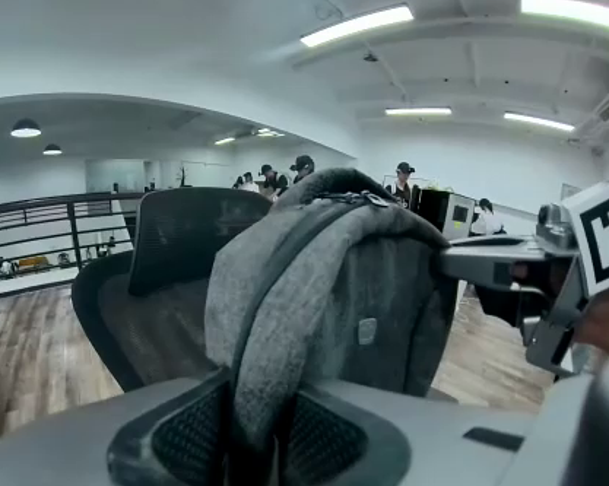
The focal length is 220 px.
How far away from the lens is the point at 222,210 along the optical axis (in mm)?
407

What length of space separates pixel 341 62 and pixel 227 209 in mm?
4391

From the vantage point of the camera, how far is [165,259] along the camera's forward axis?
307 mm

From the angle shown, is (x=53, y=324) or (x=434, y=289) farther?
(x=53, y=324)

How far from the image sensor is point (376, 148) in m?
5.440

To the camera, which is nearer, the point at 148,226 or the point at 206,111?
the point at 148,226

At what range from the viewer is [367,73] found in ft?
12.101

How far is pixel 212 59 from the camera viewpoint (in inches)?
95.95

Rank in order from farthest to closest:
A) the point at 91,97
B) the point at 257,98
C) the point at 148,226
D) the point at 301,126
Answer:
the point at 301,126
the point at 257,98
the point at 91,97
the point at 148,226

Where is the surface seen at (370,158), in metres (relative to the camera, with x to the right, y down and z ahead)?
(1.717, -2.145, 5.573)

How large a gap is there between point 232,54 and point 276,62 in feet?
2.904

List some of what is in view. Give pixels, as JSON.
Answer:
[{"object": "grey shoulder strap", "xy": [282, 276]}]

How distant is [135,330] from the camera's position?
0.281 meters

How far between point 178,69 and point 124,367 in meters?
3.370

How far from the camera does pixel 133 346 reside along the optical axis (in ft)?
0.896

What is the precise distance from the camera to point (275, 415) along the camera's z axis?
86 mm

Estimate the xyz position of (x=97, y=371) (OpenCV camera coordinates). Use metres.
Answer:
(-1.244, 0.808, 0.843)

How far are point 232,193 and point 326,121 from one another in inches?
193.06
